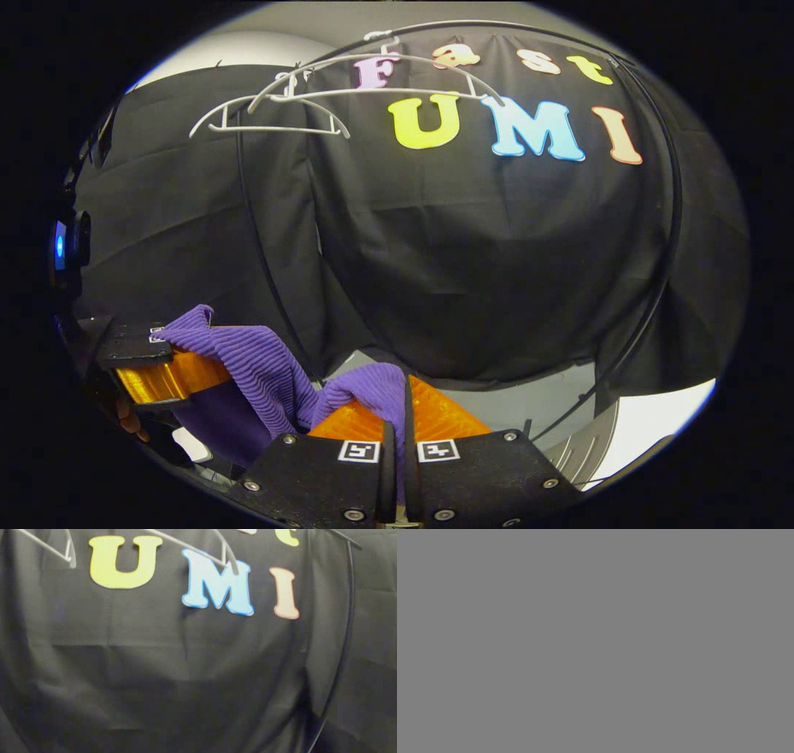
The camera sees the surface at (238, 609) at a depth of 1014 millimetres.
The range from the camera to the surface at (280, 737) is 1150 millimetres.
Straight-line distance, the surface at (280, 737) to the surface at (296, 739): 104 millimetres.
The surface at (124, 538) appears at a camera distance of 890 millimetres.
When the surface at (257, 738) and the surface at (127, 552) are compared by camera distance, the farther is the surface at (257, 738).
